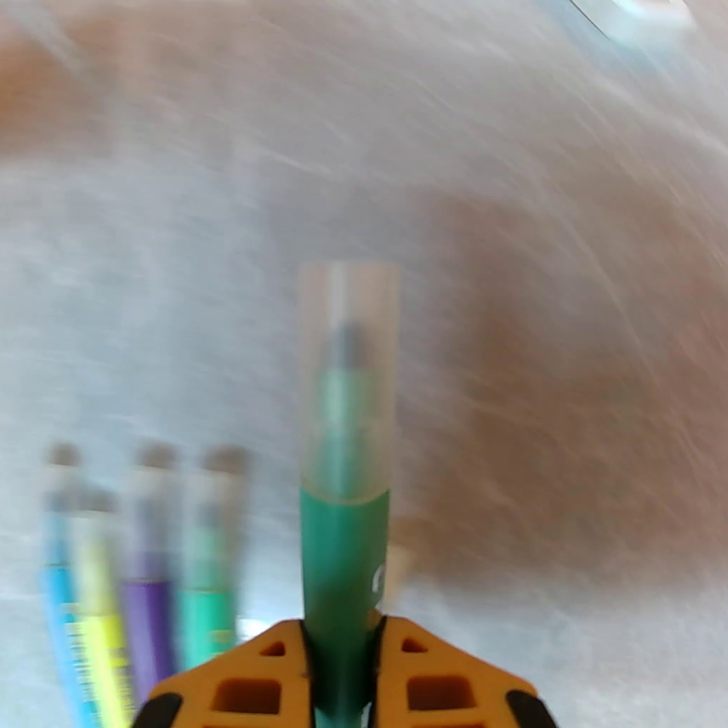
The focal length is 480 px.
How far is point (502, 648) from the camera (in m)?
0.13
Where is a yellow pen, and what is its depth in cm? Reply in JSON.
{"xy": [90, 524], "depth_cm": 14.4}
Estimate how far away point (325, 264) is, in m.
0.14
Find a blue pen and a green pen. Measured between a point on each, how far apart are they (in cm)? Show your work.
Blue pen: pixel (65, 628), depth ≈ 13.6 cm
Green pen: pixel (346, 299), depth ≈ 13.9 cm
Gap across the image ≈ 15.2 cm
Depth gap = 13.9 − 13.6 = 0.3 cm
Straight-line distance = √(gap across the image² + depth gap²) = √(15.2² + 0.3²) = 15.2 cm
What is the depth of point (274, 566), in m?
0.14
